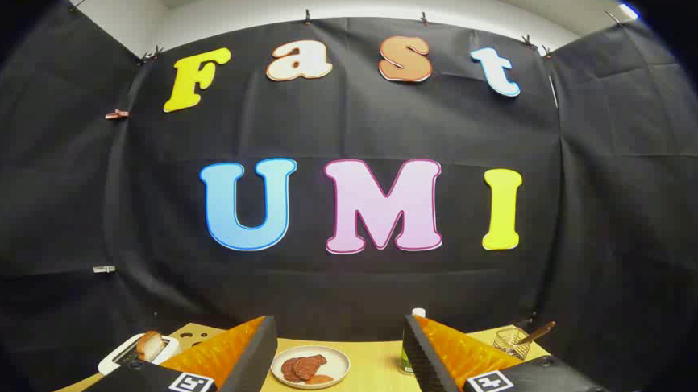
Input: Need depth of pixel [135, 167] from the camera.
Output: roughly 81.4 cm
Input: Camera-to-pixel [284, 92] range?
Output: roughly 81.2 cm
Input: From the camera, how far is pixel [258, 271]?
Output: roughly 76.4 cm
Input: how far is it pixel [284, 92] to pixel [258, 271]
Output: roughly 68.0 cm
